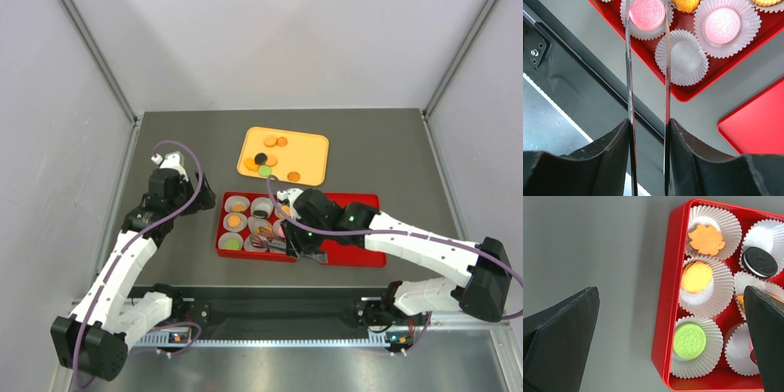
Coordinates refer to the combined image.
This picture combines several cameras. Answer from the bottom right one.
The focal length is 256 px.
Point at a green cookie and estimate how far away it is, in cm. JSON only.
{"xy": [690, 340], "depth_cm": 31.4}
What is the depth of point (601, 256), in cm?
29.3
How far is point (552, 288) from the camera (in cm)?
27.9
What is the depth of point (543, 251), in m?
0.28
